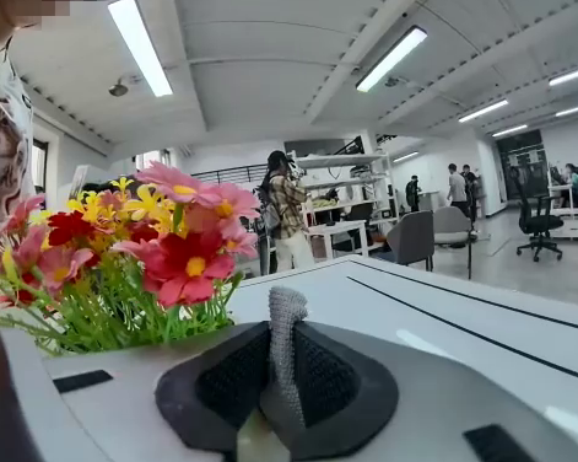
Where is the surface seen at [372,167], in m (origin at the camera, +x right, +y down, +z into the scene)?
(1.829, -1.379, 3.753)

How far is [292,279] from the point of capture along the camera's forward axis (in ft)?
1.50

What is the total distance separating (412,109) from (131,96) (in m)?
4.96

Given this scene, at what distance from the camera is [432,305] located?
8.62 inches

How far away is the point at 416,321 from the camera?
199mm

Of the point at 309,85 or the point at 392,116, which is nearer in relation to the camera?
the point at 309,85

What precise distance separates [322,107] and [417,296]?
3.47 metres

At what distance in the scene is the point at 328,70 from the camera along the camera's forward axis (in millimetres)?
2181

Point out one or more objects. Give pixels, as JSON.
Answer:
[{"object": "grey cloth", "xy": [285, 309]}]

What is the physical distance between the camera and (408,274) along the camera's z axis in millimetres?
341

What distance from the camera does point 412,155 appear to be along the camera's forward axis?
4.63 m

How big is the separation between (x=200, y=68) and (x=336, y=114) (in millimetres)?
2839

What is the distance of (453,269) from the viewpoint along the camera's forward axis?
7.217 ft

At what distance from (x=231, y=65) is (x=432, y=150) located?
5.29 meters

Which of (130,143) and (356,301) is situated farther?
(130,143)

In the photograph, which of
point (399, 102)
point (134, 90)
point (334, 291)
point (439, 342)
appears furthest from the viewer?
point (399, 102)

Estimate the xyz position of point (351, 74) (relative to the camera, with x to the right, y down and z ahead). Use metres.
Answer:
(0.977, -2.398, 2.268)

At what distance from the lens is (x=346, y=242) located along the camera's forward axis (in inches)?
101.32
